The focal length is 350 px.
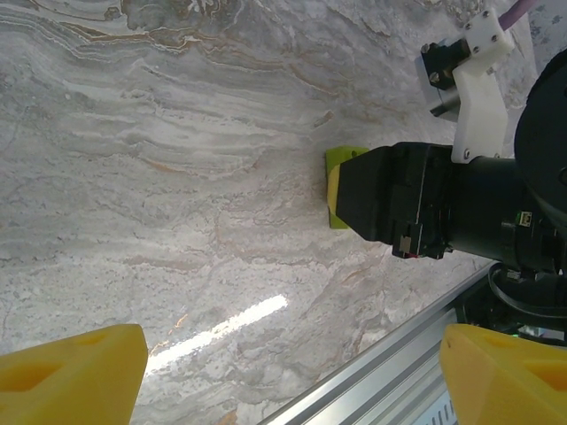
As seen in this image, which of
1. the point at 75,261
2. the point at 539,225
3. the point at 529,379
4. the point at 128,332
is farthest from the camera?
the point at 75,261

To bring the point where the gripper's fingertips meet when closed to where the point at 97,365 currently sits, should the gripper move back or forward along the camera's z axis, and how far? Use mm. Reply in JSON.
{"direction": "back", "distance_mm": 21}

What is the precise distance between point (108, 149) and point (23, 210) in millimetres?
51

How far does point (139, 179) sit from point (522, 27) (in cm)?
59.9

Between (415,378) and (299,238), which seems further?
(415,378)

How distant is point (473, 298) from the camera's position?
380 mm

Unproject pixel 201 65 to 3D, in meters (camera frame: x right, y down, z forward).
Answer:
(-0.056, -0.096, 0.225)

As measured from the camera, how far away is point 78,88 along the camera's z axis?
7.27 inches

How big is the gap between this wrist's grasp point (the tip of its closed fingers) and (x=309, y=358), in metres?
0.18

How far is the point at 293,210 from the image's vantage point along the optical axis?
10.25 inches

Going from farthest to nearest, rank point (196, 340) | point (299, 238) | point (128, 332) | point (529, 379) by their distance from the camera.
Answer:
point (299, 238) > point (196, 340) > point (128, 332) > point (529, 379)

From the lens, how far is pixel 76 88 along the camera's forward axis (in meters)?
0.18

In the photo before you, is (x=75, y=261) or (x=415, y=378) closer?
(x=75, y=261)

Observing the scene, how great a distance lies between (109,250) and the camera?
189 mm

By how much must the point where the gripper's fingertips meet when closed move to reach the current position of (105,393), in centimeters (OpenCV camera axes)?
(-4.1, 0.4, -1.8)

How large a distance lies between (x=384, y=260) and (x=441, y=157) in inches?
5.75

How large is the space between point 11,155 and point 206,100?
0.11 metres

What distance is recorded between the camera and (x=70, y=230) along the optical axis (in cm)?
17.9

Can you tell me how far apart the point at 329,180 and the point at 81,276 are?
174mm

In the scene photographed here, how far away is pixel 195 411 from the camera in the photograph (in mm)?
211

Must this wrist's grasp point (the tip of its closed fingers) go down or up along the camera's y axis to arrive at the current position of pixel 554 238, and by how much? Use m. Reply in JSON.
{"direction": "up", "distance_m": 0.023}

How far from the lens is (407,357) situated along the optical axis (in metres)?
0.33

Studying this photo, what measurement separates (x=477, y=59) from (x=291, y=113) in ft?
0.42

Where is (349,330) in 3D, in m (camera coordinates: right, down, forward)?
(0.051, 0.097, 0.286)

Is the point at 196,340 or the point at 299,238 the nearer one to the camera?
the point at 196,340

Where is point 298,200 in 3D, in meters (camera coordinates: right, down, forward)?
(0.008, -0.009, 0.263)

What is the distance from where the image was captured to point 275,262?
0.816ft
